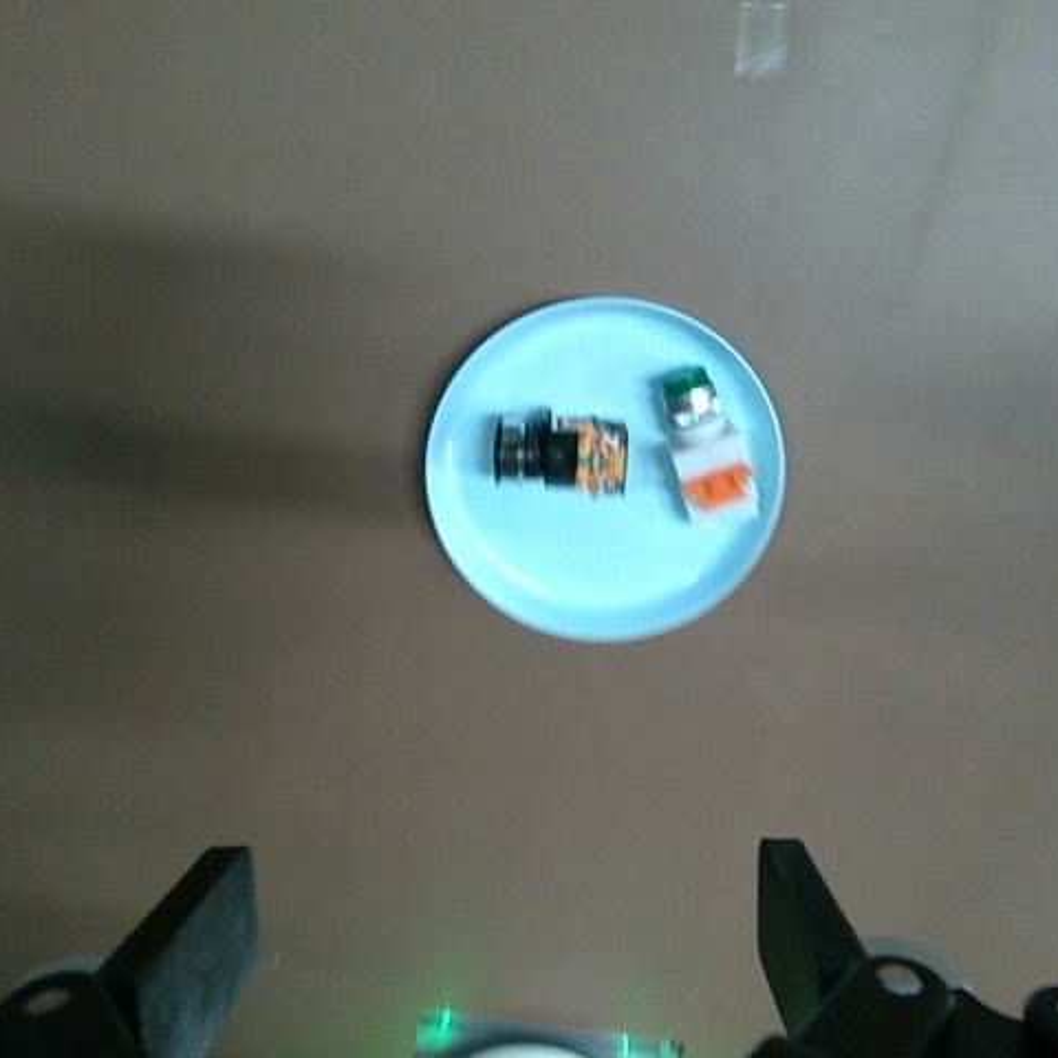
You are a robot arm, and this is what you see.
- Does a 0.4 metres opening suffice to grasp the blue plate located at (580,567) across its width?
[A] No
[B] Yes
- B
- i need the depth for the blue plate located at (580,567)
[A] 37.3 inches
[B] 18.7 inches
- B
